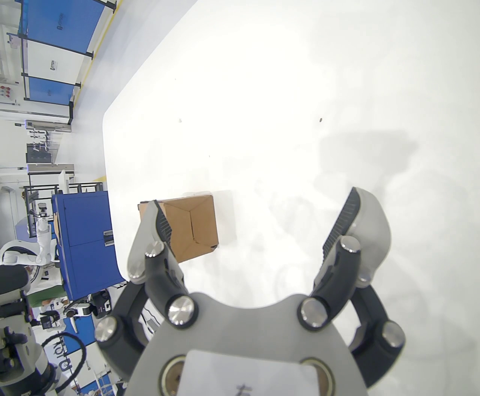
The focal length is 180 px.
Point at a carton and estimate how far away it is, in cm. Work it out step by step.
Location: (195, 225)
Edge pixels: (184, 197), (200, 255)
Apparent size = sqrt((200 - 184)^2 + (255 - 197)^2) = 60 px
Real size ≈ 8.8 cm
Distance = focal length * real size / apparent size = 180 * 8.8 / 60 = 26.4 cm
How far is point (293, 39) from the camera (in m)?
0.19
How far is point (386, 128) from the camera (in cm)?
14.9
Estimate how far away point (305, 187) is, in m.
0.20
